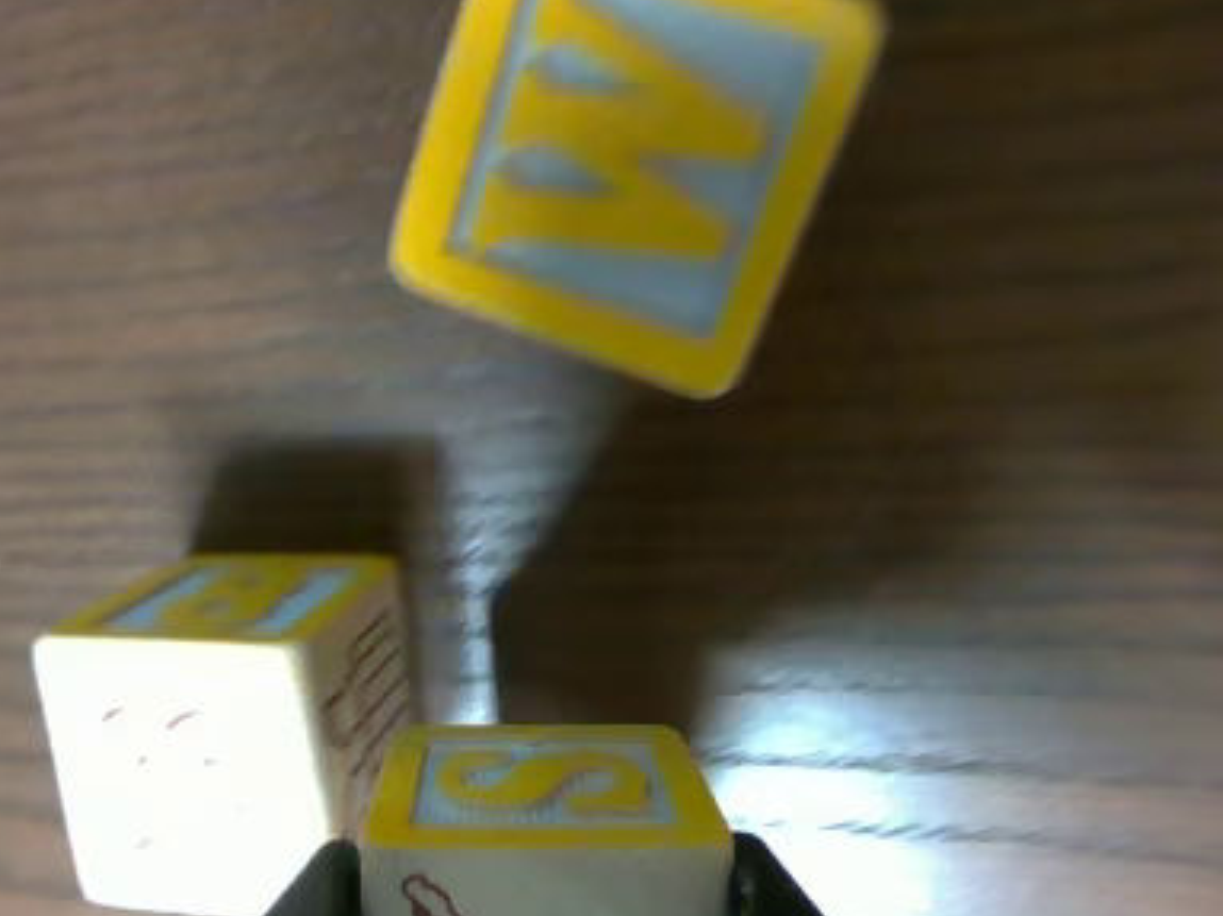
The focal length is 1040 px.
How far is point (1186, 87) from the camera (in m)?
0.094
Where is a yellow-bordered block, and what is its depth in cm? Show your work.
Location: (646, 97)
Edge pixels: (438, 81), (810, 205)
Apparent size = sqrt((810 - 438)^2 + (205 - 81)^2) = 392 px
Real size: about 3.0 cm
Distance from the camera = focal length * real size / apparent size = 1040 * 3.0 / 392 = 8.0 cm
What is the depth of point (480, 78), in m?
0.079
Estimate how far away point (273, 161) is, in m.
0.114
